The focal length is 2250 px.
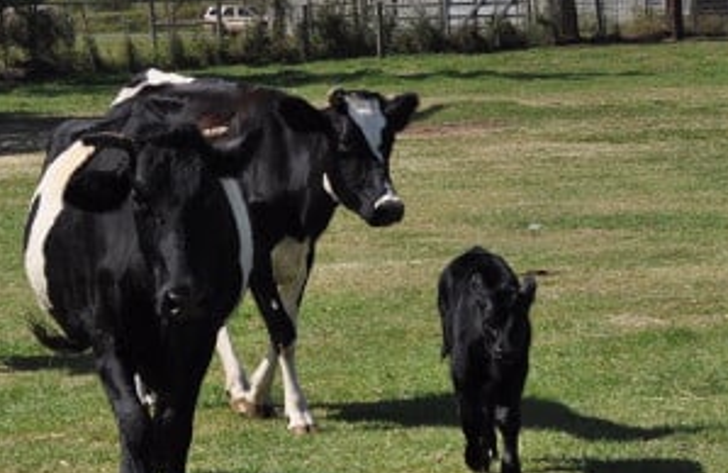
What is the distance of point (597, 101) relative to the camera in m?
40.6

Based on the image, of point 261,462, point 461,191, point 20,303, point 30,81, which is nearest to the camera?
point 261,462

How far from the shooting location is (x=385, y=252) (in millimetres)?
21754

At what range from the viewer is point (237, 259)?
10.2m

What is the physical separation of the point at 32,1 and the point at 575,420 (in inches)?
1876

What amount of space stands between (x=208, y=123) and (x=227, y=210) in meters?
3.14

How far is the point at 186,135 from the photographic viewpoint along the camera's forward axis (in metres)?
9.90

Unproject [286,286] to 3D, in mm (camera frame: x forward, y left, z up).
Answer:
(13408, 462, -297)

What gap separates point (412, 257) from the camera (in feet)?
69.7

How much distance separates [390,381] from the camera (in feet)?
46.8

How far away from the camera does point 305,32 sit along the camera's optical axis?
194ft

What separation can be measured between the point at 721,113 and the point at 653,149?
5426 mm

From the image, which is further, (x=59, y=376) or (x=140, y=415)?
(x=59, y=376)

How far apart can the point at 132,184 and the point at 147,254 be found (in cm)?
34

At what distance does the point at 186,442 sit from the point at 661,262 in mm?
10971

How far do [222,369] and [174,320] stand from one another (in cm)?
543

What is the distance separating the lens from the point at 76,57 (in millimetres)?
57020

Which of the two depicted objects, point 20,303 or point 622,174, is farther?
point 622,174

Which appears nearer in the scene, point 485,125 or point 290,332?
point 290,332

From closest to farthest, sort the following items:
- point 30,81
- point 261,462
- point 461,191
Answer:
1. point 261,462
2. point 461,191
3. point 30,81

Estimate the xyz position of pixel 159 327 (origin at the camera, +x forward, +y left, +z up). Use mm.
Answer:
(9784, 885, -395)

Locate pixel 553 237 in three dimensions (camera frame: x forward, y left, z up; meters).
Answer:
(22.69, -1.91, -0.01)

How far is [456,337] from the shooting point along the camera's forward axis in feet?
36.3
